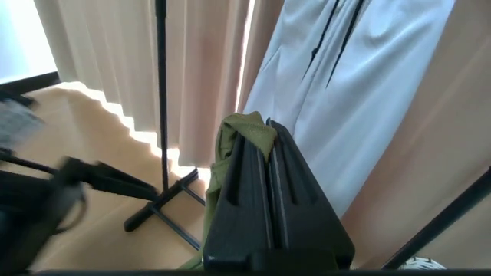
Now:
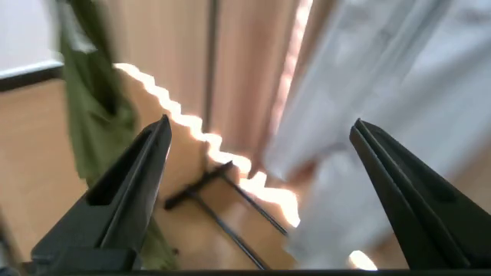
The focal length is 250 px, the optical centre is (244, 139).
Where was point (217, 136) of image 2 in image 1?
[175, 150]
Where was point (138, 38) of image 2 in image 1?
[85, 54]
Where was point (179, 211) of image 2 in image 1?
[142, 231]
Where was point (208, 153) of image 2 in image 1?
[170, 169]
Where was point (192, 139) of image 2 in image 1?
[152, 156]
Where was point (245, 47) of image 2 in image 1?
[197, 60]
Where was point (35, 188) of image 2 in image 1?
out of view
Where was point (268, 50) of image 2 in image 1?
[220, 62]
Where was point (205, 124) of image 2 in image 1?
[161, 139]
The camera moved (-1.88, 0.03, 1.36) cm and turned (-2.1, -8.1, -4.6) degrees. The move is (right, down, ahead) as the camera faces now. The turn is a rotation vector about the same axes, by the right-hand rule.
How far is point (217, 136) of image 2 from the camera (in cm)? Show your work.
Same point in image 1: (175, 150)
Lens distortion: small
With the camera's turn undone = (175, 150) rotated by (2.1, 8.1, 4.6) degrees = (212, 137)
Disparity in x = 212 − 217 = -5 px, too small to triangulate
Depth ≈ 114.4 cm
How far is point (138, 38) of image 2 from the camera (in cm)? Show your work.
Same point in image 1: (85, 54)
Lens distortion: small
With the camera's turn undone = (85, 54) rotated by (2.1, 8.1, 4.6) degrees = (136, 40)
Disparity in x = 136 − 138 = -2 px, too small to triangulate
Depth ≈ 106.6 cm
